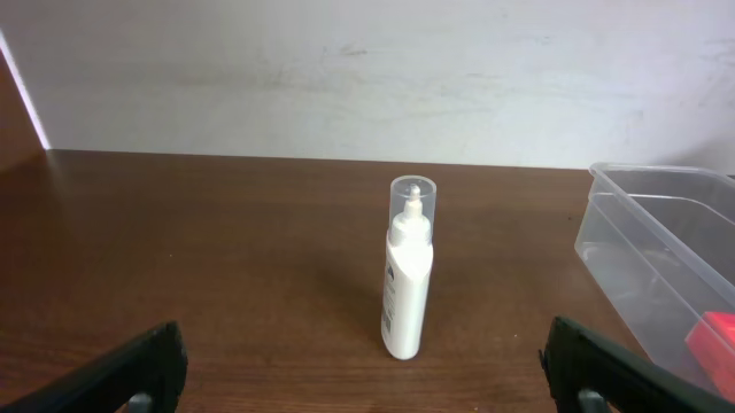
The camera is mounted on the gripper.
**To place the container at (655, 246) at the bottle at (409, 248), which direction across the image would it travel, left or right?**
left

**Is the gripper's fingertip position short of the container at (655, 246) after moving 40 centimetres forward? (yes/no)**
no

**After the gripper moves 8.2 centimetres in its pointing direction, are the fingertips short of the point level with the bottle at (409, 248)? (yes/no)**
yes

